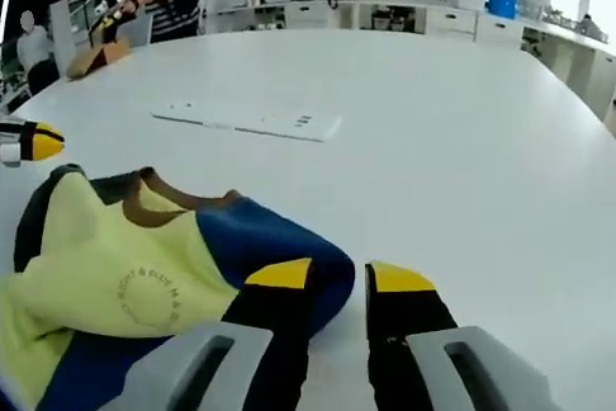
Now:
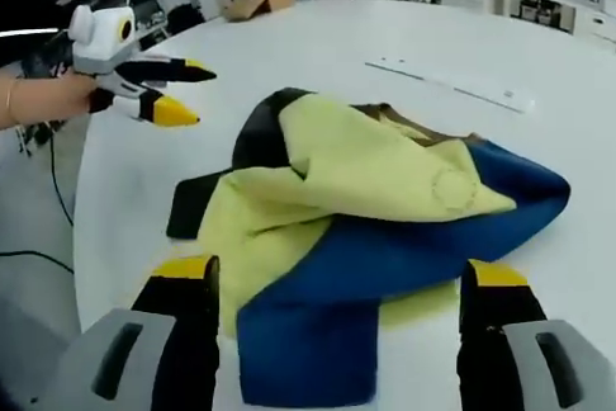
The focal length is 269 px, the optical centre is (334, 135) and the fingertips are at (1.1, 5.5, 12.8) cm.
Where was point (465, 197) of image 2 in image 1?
[167, 308]
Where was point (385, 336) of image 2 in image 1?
out of view
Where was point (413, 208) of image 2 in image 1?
[110, 325]
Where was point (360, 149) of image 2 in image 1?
[73, 246]
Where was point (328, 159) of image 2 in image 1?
[47, 263]
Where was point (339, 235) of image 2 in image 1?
[78, 348]
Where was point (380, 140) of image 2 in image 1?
[90, 232]
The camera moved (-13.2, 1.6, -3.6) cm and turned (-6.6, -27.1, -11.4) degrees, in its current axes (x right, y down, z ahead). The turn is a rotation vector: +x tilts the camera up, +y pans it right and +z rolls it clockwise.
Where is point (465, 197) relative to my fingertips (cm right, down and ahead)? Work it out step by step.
Match in image 1: (167, 308)
Lens distortion: too large to triangulate
Estimated depth ≈ 17.1 cm
Right of the camera ≈ 9.3 cm
Down from the camera ≈ 4.4 cm
From the fingertips = (right, down, depth) - fingertips = (9.3, 4.4, 17.1) - (1.1, 5.5, 12.8) = (8.2, -1.1, 4.3) cm
If I closed now, would that point be between the fingertips? no
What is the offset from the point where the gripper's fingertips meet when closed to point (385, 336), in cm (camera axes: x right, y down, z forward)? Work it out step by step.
Match in image 1: out of view, so can't triangulate
Estimated depth ≈ 13.4 cm
Right of the camera ≈ 3.3 cm
Down from the camera ≈ 12.8 cm
From the fingertips = (right, down, depth) - fingertips = (3.3, 12.8, 13.4) - (1.1, 5.5, 12.8) = (2.2, 7.3, 0.6) cm
If I closed now, would that point be between the fingertips? no
